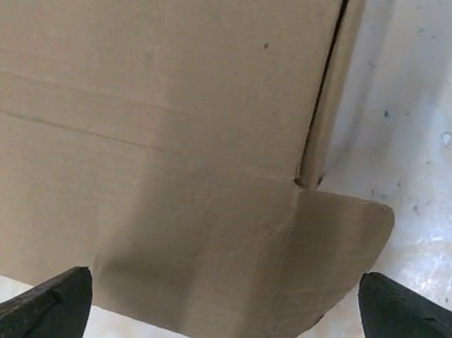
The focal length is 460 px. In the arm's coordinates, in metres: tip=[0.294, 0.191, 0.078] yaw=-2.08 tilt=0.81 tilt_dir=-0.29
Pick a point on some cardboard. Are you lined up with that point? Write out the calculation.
Cardboard: at (107, 107)
Where the gripper would land if lowered vertically: (220, 287)
Gap right in the image ≈ -0.037 m
Gap up in the image ≈ 0.058 m
Image right, in the arm's axes = (cos(yaw), sin(yaw)) = (cos(-2.08), sin(-2.08)) = (-0.487, -0.873)
Image up, in the arm's axes = (-sin(yaw), cos(yaw)) = (0.873, -0.487)
Move = gap right · image right + gap up · image up = -0.037 · (-0.487, -0.873) + 0.058 · (0.873, -0.487) = (0.069, 0.004) m
New position = tip + move = (0.294, 0.191) + (0.069, 0.004) = (0.363, 0.195) m
Distance to move = √(0.069² + 0.004²) = 0.069 m
Lined up (within 0.02 m)? 0.069 ≥ 0.02, so no
